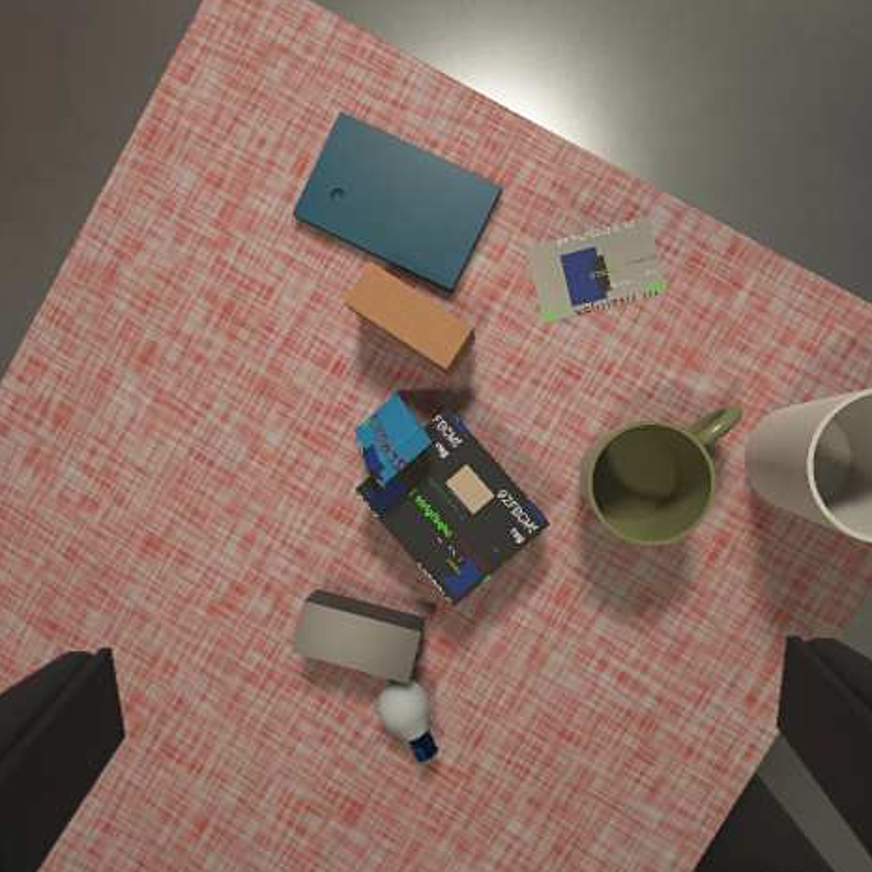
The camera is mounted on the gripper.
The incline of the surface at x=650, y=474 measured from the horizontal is 0 degrees.
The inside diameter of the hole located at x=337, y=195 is 1 cm.
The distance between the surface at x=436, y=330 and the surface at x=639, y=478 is 17 cm.
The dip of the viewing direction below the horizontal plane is 86 degrees.
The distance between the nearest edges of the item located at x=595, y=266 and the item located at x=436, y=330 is 5 cm.
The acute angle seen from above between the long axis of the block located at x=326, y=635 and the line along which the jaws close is 15 degrees.
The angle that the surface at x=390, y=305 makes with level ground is 0 degrees.
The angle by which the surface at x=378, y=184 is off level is 0 degrees.
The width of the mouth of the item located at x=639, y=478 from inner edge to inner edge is 7 cm.
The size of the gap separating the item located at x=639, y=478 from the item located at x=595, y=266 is 8 cm.
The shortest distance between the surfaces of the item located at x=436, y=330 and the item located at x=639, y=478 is 10 cm.
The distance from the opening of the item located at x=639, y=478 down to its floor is 7 cm.
